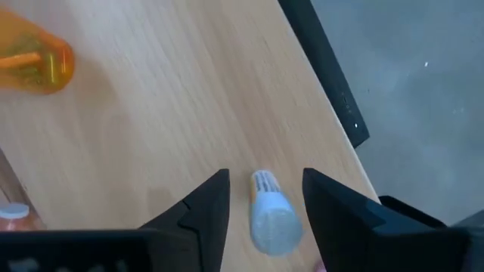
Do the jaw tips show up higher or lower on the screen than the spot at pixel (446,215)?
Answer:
higher
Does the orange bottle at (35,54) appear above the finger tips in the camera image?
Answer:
yes
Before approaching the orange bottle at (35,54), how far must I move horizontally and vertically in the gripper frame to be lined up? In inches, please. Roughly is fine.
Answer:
5 to the left; 2 up
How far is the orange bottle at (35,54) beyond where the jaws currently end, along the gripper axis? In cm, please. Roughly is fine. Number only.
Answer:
4
